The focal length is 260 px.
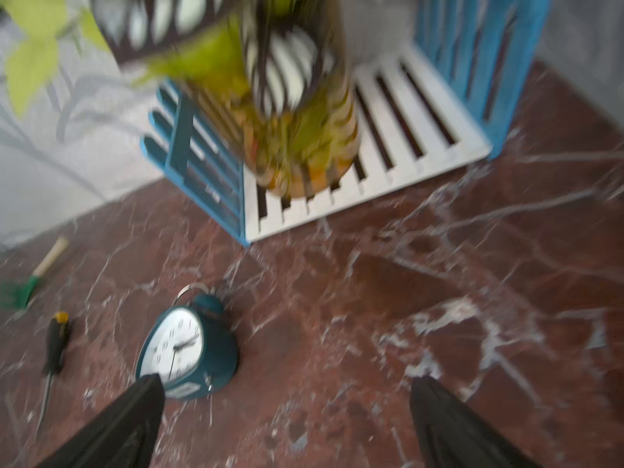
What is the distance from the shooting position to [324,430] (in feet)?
0.737

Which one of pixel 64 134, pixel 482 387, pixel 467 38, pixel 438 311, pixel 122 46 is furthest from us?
pixel 64 134

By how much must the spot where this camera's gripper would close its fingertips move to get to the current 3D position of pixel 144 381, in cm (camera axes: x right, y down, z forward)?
(-4.6, -0.5, -1.3)

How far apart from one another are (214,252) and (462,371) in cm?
29.7

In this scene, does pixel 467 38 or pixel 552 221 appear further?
pixel 467 38

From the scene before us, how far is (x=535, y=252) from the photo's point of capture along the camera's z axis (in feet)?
0.788

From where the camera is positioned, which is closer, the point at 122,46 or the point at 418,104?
the point at 122,46

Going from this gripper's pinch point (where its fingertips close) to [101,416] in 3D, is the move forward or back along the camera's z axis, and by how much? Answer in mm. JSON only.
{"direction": "back", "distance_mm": 28}

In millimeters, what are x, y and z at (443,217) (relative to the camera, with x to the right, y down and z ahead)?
(128, -15, 277)

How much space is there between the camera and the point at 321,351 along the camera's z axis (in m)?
0.254

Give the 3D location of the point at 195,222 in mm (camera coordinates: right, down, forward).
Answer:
(-185, -16, 395)

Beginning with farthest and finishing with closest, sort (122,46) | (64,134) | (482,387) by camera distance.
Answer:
(64,134) → (482,387) → (122,46)

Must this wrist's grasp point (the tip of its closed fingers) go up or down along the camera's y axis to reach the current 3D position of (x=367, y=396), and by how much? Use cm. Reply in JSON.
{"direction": "down", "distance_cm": 7.6}

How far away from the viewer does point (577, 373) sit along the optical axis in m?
0.199

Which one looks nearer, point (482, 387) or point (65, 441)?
point (482, 387)

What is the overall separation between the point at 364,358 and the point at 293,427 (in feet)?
0.279

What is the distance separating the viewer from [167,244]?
0.394 meters

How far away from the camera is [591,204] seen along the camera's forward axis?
0.244m

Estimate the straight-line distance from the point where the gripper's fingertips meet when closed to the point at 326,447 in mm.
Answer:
170

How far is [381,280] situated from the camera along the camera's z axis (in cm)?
26.7

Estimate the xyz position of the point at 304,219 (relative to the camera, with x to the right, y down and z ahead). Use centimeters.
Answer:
(-1.1, -1.6, 31.4)

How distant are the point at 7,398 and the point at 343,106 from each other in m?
0.625

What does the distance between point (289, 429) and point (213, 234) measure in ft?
0.808

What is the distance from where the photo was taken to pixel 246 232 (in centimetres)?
32.6

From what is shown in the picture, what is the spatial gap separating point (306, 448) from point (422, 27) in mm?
455

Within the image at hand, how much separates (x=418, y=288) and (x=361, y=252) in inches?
2.48

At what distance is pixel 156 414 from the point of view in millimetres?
85
